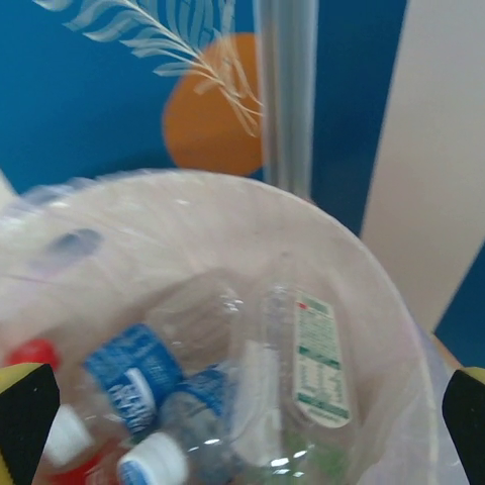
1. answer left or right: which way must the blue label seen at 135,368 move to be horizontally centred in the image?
right
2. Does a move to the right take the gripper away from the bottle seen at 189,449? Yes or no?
Yes.
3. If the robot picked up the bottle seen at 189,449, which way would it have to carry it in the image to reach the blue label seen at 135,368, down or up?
up
